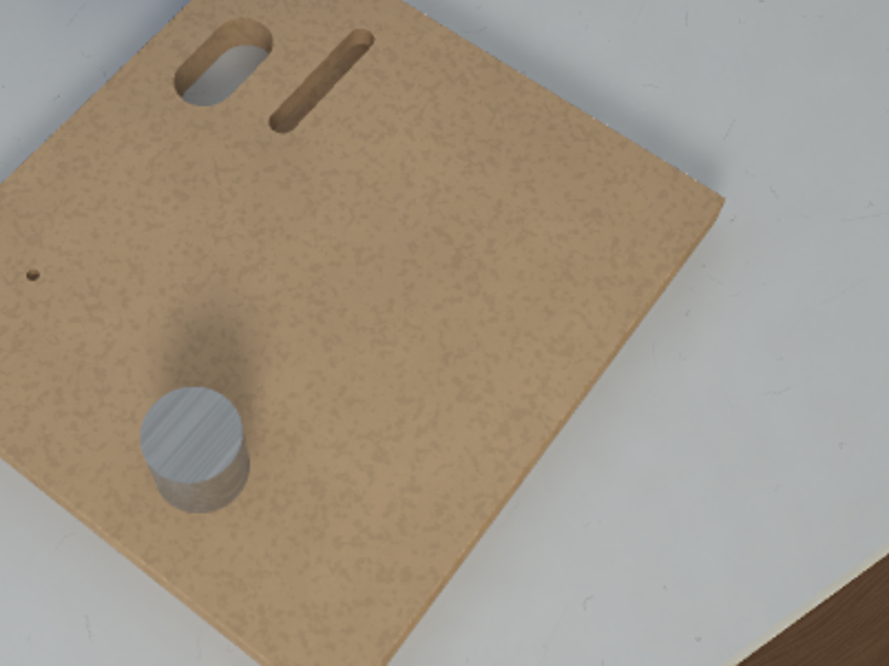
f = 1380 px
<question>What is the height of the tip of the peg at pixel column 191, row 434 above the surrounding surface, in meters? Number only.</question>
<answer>0.03</answer>
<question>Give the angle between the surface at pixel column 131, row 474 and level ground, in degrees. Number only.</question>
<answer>0</answer>
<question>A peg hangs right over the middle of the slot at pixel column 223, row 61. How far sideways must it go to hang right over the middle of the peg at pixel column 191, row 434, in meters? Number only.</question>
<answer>0.15</answer>
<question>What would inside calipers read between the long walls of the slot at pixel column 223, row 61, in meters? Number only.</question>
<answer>0.02</answer>
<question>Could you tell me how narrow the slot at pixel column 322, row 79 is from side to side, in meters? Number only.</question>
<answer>0.01</answer>
